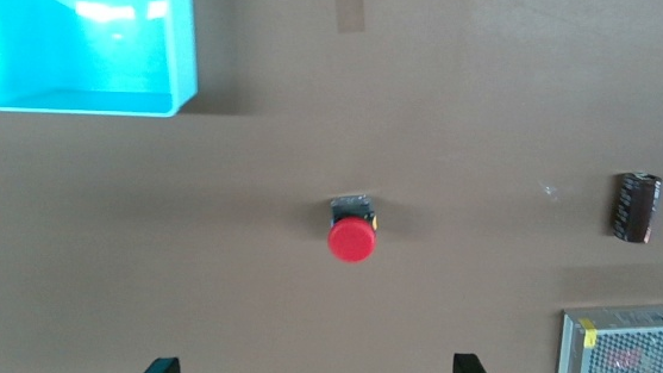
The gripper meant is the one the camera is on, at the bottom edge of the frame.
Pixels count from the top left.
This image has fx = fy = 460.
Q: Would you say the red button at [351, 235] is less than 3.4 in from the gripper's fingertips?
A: No.
